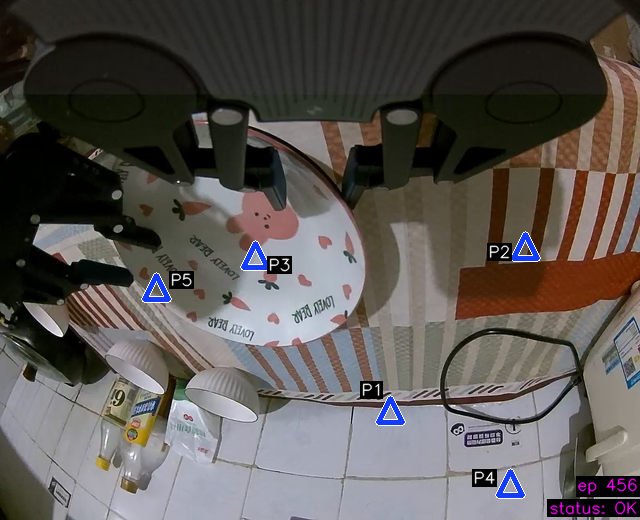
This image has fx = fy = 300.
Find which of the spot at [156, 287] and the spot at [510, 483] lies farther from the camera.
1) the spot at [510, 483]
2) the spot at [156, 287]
1) the spot at [510, 483]
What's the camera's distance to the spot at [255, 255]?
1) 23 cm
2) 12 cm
1) 23 cm
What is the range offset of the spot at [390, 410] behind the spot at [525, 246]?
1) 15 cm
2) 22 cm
2) 22 cm
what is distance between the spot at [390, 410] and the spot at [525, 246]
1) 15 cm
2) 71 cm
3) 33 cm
3) 33 cm
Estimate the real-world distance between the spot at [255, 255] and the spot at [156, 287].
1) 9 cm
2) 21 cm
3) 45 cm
1) 9 cm
